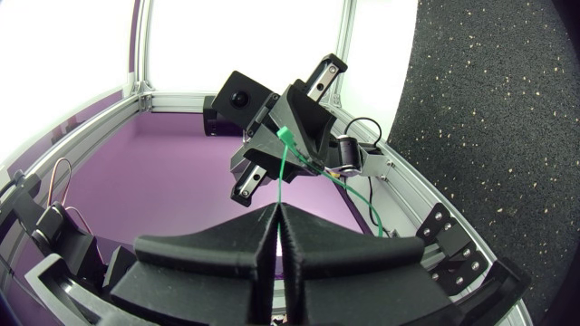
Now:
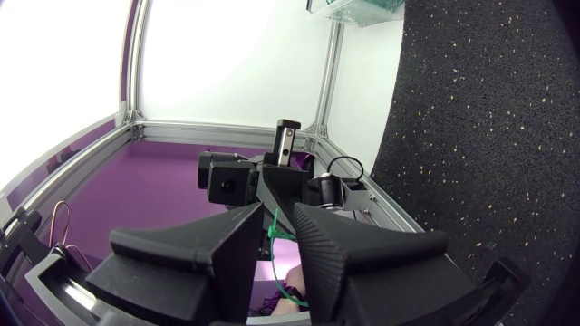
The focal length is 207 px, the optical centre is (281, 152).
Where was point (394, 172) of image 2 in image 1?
[412, 137]
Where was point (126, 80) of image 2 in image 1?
[134, 51]
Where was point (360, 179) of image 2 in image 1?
[377, 144]
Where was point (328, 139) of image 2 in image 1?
[341, 107]
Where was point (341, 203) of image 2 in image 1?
[359, 166]
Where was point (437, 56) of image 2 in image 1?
[452, 23]
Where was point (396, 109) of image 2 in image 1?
[413, 74]
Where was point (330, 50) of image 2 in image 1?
[343, 20]
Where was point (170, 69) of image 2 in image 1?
[180, 38]
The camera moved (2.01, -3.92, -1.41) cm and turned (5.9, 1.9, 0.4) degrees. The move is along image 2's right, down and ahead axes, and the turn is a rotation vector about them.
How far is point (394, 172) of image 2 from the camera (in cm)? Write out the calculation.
In image 1: (412, 137)
Lens distortion: too large to triangulate
Depth ≈ 40.4 cm
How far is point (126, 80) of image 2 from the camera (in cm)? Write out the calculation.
In image 1: (134, 51)
Lens distortion: too large to triangulate
Depth ≈ 56.5 cm
